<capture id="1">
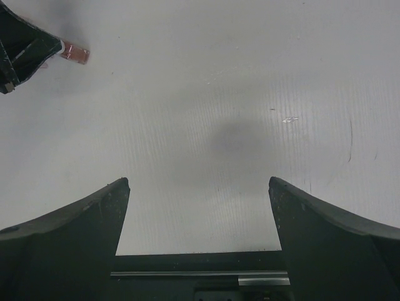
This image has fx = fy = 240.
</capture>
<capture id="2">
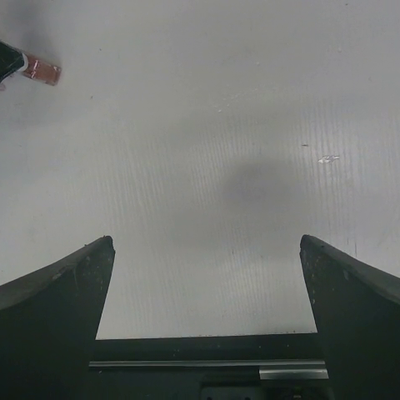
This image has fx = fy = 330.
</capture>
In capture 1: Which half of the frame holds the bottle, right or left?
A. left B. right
A
